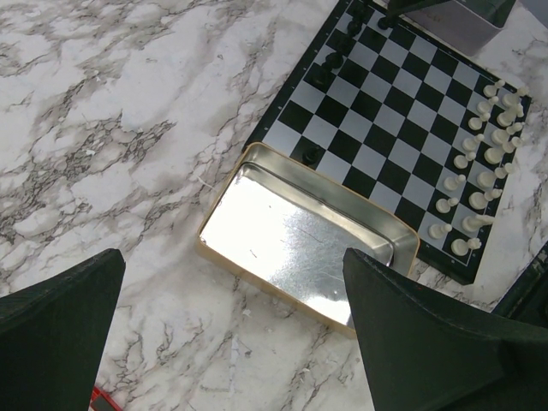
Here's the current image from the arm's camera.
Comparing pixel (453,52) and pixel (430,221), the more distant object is pixel (453,52).
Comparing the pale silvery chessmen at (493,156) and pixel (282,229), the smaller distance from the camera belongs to pixel (282,229).
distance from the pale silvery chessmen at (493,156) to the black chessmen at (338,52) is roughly 8.7 inches
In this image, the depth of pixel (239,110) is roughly 16.4 inches.
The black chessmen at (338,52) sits 17.8 inches from the camera.
